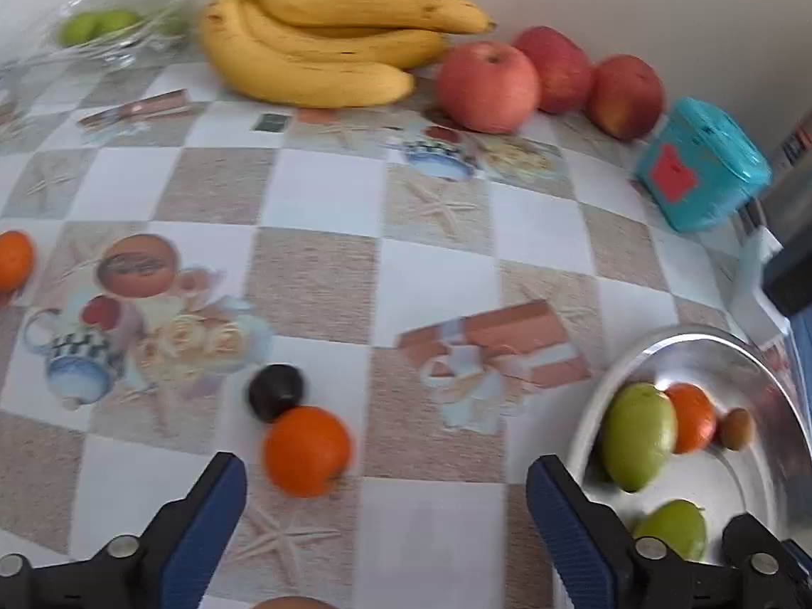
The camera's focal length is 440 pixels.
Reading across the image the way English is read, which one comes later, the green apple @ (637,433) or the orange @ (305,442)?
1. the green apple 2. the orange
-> 1. the green apple
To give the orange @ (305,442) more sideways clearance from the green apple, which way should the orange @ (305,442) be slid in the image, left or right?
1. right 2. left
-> 2. left
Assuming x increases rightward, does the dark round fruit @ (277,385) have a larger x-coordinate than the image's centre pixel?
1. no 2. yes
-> 1. no
